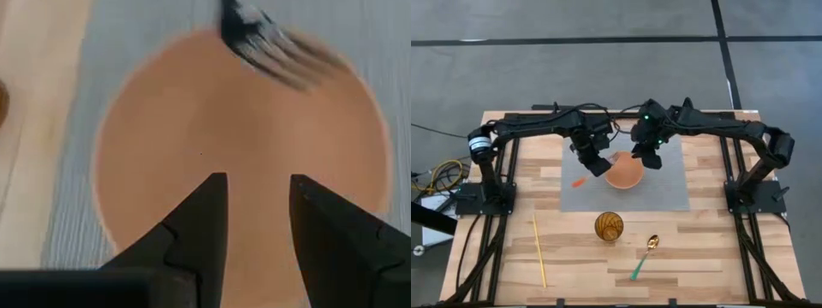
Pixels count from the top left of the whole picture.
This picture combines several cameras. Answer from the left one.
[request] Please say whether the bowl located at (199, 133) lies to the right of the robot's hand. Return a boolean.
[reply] False
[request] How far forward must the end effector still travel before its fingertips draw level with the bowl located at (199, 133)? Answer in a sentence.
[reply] The fingertips would draw level with the bowl located at (199, 133) after a forward move of 0.154m.
